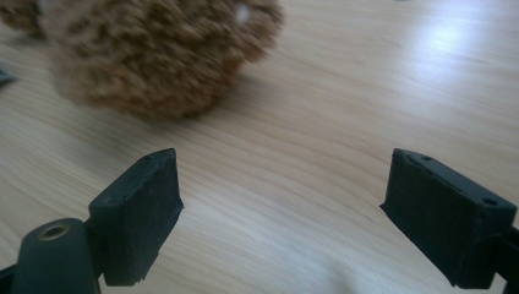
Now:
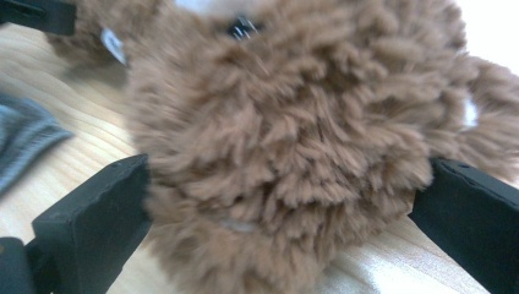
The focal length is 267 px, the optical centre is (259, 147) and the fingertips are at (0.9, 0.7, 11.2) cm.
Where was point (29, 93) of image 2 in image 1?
out of view
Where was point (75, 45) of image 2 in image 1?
[19, 13]
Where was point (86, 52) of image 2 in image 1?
[28, 19]
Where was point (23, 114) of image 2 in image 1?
out of view
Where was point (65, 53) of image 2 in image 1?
[11, 20]
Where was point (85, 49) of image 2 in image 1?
[27, 16]
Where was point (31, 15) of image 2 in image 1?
out of view
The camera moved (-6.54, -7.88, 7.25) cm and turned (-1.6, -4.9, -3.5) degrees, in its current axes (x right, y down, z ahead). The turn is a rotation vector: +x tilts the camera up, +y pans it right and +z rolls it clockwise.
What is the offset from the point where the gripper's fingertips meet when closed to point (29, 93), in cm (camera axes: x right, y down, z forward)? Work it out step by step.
Match in image 1: out of view, so can't triangulate
Depth by eye ≈ 24.7 cm
Right of the camera = (x − centre x) × depth ÷ focal length = (29 − 259) × 24.7 ÷ 267 = -21.3 cm
Down from the camera = (y − centre y) × depth ÷ focal length = (93 − 147) × 24.7 ÷ 267 = -5.0 cm
From the fingertips = (right, down, depth) − fingertips = (-21.3, -5.0, 24.7) − (0.9, 0.7, 11.2) = (-22.2, -5.7, 13.5) cm
Is that point where the fingertips would close? no
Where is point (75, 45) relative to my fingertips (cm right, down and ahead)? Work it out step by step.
Match in image 1: (19, 13)
Lens distortion: small
With the camera's turn undone = (19, 13) rotated by (1.6, 4.9, 3.5) degrees = (62, 0)
Disparity in y = 0 − 45 = -45 px
Pixels from centre = 0 − 147 = -147 px
Depth = (focal length × move down − pixels from centre × move ahead) ÷ disparity = (267 × (-7.88) − (-147) × 7.25) ÷ (-45) = (-2103.96 − (-1065.75)) ÷ (-45) = -1038.21 ÷ (-45) = 23.1 cm
Right of the camera = (x − centre x) × depth ÷ focal length = (75 − 259) × 23.1 ÷ 267 = -15.9 cm
Down from the camera = (y − centre y) × depth ÷ focal length = (45 − 147) × 23.1 ÷ 267 = -8.8 cm
From the fingertips = (right, down, depth) − fingertips = (-15.9, -8.8, 23.1) − (0.9, 0.7, 11.2) = (-16.8, -9.5, 11.9) cm
Is that point where the fingertips would close? no
